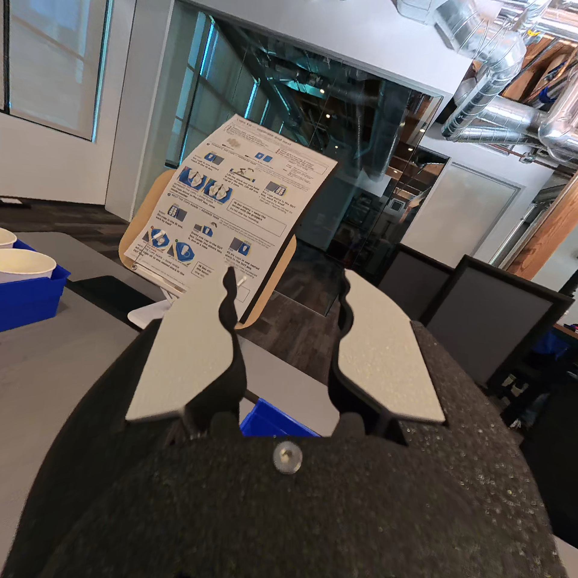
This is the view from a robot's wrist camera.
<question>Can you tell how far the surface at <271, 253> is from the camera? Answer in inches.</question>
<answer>18.8</answer>
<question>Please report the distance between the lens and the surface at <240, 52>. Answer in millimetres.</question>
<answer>4015</answer>
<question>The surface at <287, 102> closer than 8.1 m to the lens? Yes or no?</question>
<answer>Yes.</answer>
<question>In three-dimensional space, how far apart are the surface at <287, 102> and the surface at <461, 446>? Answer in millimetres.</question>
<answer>6203</answer>
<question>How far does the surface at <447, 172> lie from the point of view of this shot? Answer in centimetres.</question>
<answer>334.9</answer>
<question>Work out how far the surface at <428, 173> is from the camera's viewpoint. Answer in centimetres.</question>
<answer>350.3</answer>
